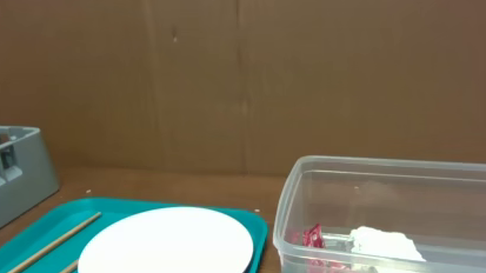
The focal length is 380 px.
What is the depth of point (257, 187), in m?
0.603
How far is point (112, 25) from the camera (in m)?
0.596
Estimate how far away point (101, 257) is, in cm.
41.8
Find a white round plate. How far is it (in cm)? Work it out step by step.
Pixel: (164, 260)
Edge pixels: (79, 261), (250, 261)
Apparent size = 250 - 79 = 171 px
Real size ~ 18.0 cm
Depth = focal length * real size / apparent size = 380 * 18.0 / 171 = 40.0 cm
